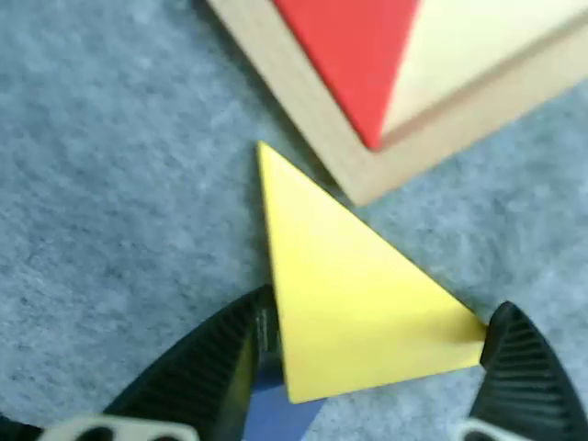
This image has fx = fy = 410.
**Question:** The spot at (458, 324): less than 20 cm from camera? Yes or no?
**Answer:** yes

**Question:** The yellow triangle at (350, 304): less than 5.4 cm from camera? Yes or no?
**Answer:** no

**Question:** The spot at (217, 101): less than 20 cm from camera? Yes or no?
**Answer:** yes

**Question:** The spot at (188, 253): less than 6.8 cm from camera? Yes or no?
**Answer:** no

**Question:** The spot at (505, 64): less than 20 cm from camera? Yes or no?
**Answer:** yes

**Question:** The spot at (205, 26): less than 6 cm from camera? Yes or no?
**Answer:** no

